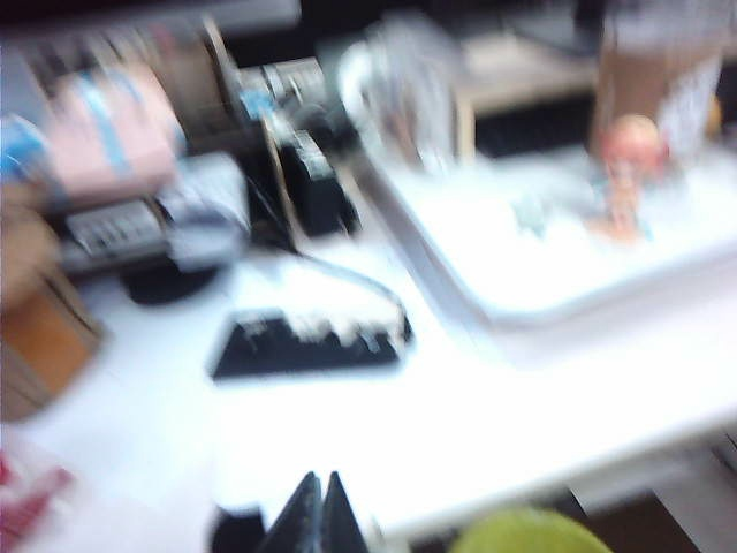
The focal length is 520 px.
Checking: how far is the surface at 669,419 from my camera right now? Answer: 0.367 m
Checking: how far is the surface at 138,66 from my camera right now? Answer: 0.647 m
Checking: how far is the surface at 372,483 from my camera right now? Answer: 0.351 m
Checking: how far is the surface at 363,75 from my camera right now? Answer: 0.640 m
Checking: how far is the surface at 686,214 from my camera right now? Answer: 0.473 m
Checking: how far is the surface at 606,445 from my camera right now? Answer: 0.356 m
